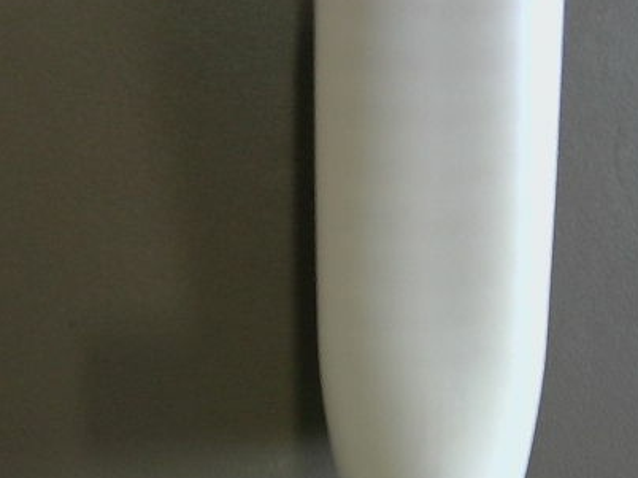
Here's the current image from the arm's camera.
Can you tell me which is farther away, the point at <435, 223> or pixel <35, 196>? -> pixel <35, 196>
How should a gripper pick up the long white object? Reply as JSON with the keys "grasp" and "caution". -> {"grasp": "close the fingers on its left and right sides, across its narrow direction", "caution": "the surface looks smooth, so grip firmly enough to stop it slipping"}
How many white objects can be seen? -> There is one white object.
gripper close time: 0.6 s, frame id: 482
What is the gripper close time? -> The gripper close time is 0.6 s.
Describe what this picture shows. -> A close-up, slightly blurry view of a smooth, pale, rounded object that narrows toward the bottom of the frame, set against a plain dark grey surface.
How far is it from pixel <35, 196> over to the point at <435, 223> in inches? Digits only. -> 4.3
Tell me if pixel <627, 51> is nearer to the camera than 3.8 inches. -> no
